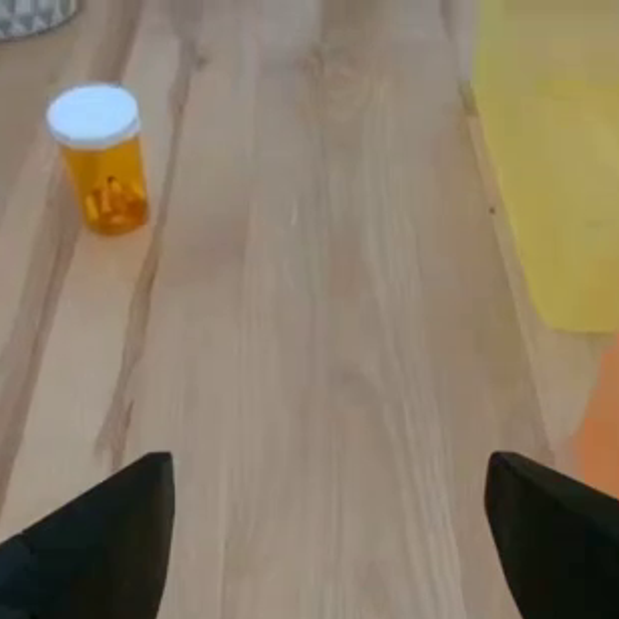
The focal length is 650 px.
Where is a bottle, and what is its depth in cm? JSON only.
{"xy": [91, 117], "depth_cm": 31.7}
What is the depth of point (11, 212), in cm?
37.3
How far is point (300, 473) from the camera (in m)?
0.28
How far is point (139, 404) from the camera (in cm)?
30.0
